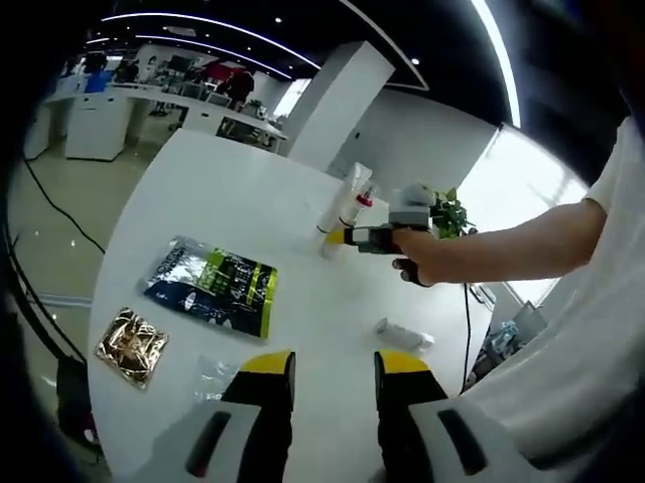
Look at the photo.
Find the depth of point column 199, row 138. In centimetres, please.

62.0

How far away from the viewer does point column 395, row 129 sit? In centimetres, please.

283.0

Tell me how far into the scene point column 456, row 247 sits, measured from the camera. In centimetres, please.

24.9

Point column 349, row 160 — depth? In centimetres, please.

340.3

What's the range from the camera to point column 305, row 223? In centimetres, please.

49.7

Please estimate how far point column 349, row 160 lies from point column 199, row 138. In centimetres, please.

313.0

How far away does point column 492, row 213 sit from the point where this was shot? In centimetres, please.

197.9

